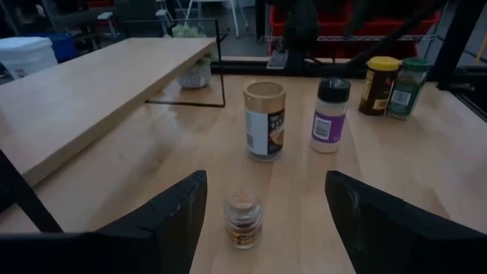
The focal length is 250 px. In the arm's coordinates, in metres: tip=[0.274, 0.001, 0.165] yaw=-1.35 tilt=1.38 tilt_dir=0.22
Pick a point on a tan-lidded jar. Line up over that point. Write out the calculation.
Tan-lidded jar: pixel (265, 121)
Where the gripper would land: below the image
Error right in the image ≈ 0.017 m
Error up in the image ≈ 0.219 m
Image right, in the arm's axes = (cos(yaw), sin(yaw)) = (cos(-1.35), sin(-1.35)) = (0.219, -0.976)
Image up, in the arm's axes = (-sin(yaw), cos(yaw)) = (0.976, 0.219)
Move = error right · image right + error up · image up = 0.017 · (0.219, -0.976) + 0.219 · (0.976, 0.219) = (0.217, 0.031) m
Target = tip + move = (0.274, 0.001) + (0.217, 0.031) = (0.491, 0.032) m
Length of the move = √(0.217² + 0.031²) = 0.219 m
Lined up before moving (within 0.02 m)? 0.219 ≥ 0.02, so no
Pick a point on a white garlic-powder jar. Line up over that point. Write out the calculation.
White garlic-powder jar: pixel (330, 115)
Where the gripper would land: below the image
Error right in the image ≈ 0.113 m
Error up in the image ≈ 0.240 m
Image right, in the arm's axes = (cos(yaw), sin(yaw)) = (cos(-1.35), sin(-1.35)) = (0.219, -0.976)
Image up, in the arm's axes = (-sin(yaw), cos(yaw)) = (0.976, 0.219)
Move = error right · image right + error up · image up = 0.113 · (0.219, -0.976) + 0.240 · (0.976, 0.219) = (0.259, -0.058) m
Target = tip + move = (0.274, 0.001) + (0.259, -0.058) = (0.533, -0.057) m
Length of the move = √(0.259² + (-0.058)²) = 0.265 m
Lined up before moving (within 0.02 m)? 0.265 ≥ 0.02, so no
